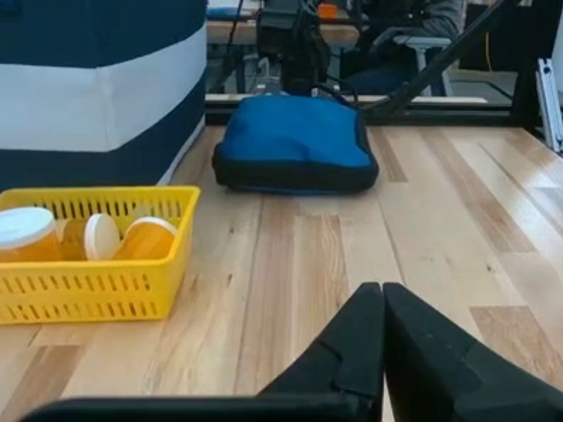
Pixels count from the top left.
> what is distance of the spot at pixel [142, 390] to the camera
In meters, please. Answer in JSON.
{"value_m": 0.288}
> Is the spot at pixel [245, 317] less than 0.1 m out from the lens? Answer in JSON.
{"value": false}
